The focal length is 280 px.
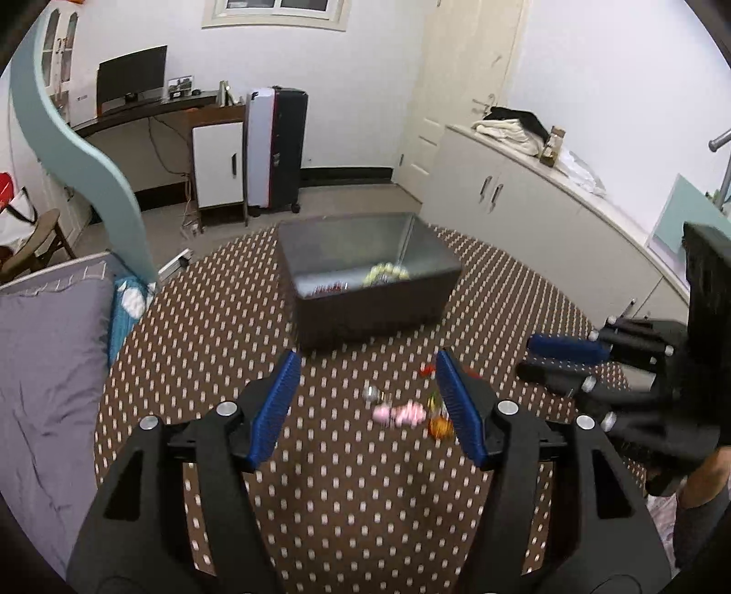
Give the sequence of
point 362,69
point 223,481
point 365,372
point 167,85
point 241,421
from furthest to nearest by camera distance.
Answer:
point 362,69 > point 167,85 > point 365,372 > point 241,421 > point 223,481

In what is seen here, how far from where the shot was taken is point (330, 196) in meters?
2.059

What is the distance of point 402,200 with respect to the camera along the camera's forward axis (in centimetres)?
221.4

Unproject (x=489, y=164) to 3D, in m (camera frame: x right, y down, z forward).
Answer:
(0.514, -0.504, 1.045)

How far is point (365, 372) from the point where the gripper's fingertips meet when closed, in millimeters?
92

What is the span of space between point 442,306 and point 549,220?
878 millimetres

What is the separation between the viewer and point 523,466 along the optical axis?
5.0 cm

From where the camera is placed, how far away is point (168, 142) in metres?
1.426

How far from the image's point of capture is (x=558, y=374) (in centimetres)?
12.7

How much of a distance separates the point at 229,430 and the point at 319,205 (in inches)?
76.71

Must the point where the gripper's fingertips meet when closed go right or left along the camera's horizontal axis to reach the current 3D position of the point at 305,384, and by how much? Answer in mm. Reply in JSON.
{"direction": "left", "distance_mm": 46}

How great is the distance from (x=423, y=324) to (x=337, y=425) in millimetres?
128

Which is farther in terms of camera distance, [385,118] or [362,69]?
[385,118]

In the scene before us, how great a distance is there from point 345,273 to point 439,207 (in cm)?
120.9

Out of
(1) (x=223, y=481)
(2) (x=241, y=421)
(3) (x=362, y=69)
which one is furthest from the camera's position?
(3) (x=362, y=69)

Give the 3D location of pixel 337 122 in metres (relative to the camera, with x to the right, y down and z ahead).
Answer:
(-0.233, -1.266, 1.964)

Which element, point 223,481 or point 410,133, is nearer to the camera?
point 223,481

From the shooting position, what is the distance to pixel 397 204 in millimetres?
2148

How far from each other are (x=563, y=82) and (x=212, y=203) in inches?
79.69

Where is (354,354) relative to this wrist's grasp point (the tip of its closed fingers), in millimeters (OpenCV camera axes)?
(-11, 23, 95)

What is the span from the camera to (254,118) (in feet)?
4.019

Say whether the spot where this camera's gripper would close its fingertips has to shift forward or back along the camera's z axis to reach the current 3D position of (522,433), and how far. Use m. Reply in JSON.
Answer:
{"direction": "back", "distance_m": 0.070}

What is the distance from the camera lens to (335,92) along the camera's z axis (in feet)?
5.837

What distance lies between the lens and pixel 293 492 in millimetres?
136

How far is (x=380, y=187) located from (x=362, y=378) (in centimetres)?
235.3

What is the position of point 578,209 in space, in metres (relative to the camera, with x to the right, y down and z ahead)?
(0.713, -0.251, 0.740)

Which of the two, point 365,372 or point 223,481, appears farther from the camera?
point 365,372
